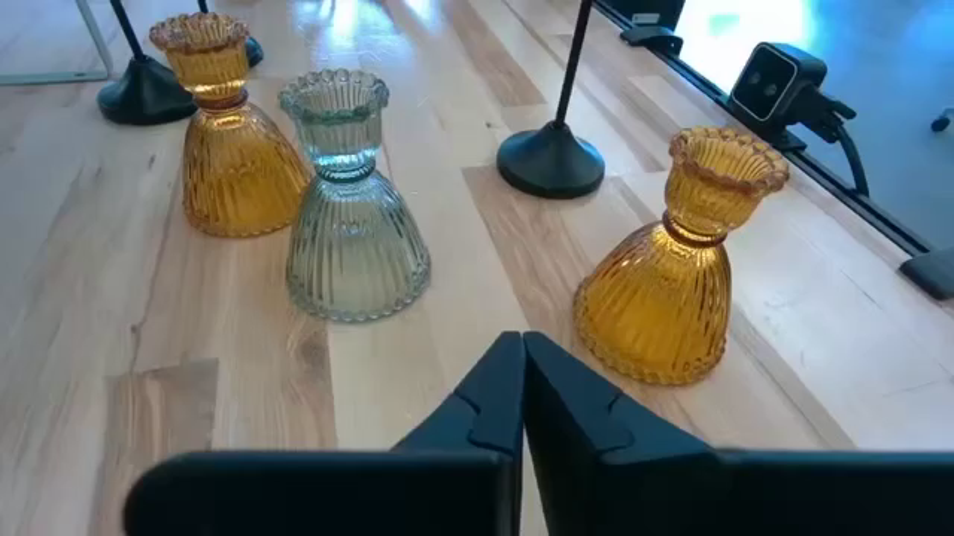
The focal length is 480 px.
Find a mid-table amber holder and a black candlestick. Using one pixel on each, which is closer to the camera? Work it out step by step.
Mid-table amber holder: at (653, 297), depth ≈ 20.1 cm
Black candlestick: at (146, 99), depth ≈ 33.1 cm
Depths: 20.1 < 33.1
Answer: mid-table amber holder
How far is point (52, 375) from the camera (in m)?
0.198
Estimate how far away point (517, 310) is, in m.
0.240
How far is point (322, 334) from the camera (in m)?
0.222
